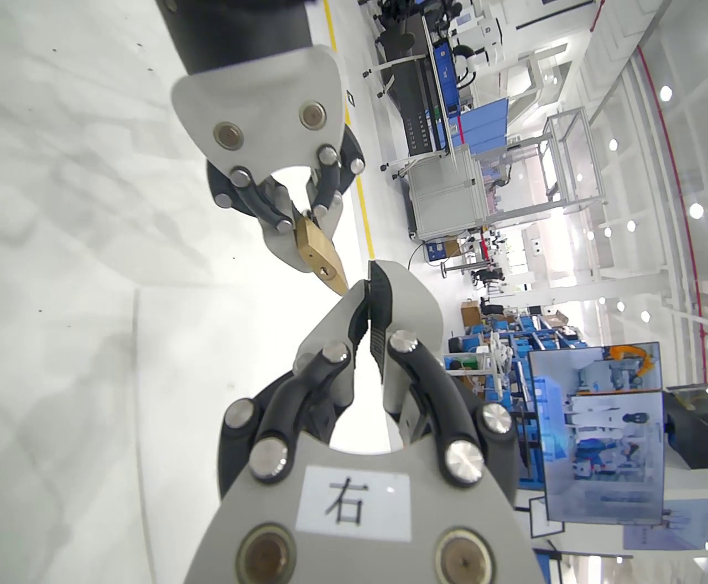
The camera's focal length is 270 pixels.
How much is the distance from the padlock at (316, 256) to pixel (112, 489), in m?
roughly 0.212 m
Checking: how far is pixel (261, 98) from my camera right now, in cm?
roughly 11.0 cm
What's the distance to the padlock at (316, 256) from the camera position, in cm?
roughly 16.4 cm
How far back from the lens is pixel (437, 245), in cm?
roughly 326.2 cm
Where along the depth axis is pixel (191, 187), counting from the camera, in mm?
roughly 243 mm
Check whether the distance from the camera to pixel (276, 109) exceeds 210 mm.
no
